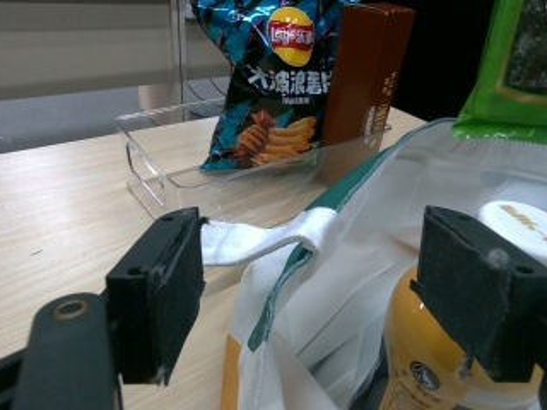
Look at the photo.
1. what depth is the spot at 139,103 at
2.214 metres
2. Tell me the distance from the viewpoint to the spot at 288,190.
0.428 metres
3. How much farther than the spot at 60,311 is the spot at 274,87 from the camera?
0.306 metres
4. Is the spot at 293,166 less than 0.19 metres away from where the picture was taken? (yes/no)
no
